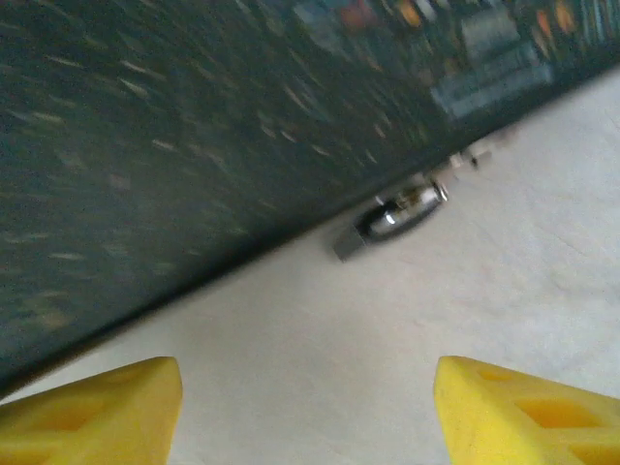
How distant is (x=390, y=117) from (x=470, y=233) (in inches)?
4.16

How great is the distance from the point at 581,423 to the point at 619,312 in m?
0.128

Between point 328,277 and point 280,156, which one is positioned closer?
point 280,156

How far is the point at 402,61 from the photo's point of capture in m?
0.068

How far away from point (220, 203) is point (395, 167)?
31mm

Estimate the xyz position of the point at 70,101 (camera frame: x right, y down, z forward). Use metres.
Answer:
(-0.036, -0.021, 0.058)

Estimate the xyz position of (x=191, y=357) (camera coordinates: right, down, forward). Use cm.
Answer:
(-4.1, 4.5, 13.9)

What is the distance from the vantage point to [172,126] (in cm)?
6.1

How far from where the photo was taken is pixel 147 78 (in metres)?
0.060

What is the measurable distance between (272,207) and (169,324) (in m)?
0.095

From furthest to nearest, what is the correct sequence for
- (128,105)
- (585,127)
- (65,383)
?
(585,127) → (65,383) → (128,105)

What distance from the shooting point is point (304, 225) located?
66 millimetres

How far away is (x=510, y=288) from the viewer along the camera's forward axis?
15.5cm

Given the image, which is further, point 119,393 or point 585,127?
point 585,127

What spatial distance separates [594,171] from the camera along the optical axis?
16.7 cm

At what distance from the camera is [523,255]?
0.158 metres

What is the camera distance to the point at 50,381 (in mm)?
133

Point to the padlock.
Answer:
(395,214)
